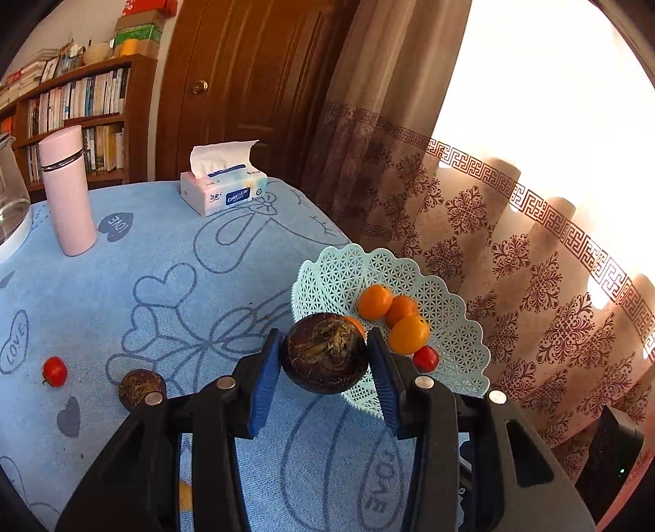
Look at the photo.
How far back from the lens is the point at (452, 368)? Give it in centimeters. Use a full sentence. From where the picture was taken, the point at (452, 368) is about 22.9 cm away.
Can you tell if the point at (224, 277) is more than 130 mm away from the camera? Yes.
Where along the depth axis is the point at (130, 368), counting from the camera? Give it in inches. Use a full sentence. The point at (130, 368) appears at a camera distance of 6.0 in.
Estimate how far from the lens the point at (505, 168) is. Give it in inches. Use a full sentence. From the lens, the point at (505, 168) is about 18.5 in away.
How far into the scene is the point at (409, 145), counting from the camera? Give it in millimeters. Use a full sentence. Measured from the camera, the point at (409, 145) is 759 mm away.
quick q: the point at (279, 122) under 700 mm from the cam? No.
